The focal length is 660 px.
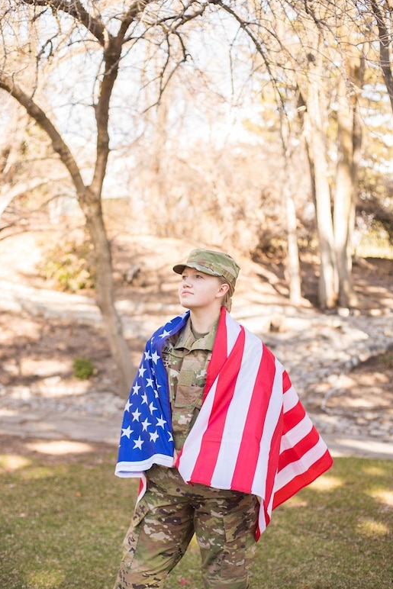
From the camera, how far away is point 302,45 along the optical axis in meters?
4.02

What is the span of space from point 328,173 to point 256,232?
4.07 m

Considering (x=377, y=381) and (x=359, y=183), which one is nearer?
(x=377, y=381)

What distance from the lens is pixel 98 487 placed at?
6.53m

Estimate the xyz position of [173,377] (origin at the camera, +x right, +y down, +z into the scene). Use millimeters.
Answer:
(-102, 368, 2934)

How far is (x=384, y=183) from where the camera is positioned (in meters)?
22.1

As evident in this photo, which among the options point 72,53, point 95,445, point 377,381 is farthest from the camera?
point 377,381

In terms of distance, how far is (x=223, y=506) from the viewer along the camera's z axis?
9.19 ft

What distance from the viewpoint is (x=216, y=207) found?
853 inches

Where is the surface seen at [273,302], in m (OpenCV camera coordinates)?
(2.07, 0.22, 17.75)

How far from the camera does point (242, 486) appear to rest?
2.69 meters

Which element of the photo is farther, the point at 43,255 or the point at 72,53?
the point at 43,255

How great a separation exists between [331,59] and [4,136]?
848 centimetres

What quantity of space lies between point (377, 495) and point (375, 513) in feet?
1.59

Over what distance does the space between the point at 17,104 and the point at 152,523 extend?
276 inches

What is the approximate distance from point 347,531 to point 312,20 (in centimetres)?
368

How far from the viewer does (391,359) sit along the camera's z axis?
1232 centimetres

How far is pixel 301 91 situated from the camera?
20.6 ft

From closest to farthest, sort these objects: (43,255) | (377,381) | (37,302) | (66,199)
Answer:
(377,381) → (37,302) → (43,255) → (66,199)

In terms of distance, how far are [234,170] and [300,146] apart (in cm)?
478

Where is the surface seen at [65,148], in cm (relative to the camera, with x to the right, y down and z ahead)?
(-166, -185, 834)

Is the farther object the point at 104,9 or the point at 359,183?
the point at 359,183

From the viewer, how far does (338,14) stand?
12.9 ft
